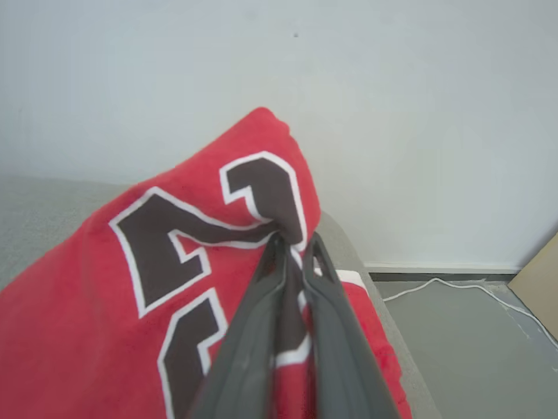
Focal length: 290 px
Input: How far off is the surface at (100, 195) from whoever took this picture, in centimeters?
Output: 28 centimeters
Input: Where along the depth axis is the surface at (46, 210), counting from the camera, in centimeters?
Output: 24 centimeters
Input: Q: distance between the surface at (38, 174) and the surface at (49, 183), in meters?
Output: 0.03 meters
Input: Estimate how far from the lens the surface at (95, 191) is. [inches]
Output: 11 inches
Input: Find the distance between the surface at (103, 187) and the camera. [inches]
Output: 11 inches
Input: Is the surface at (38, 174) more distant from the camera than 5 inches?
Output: yes
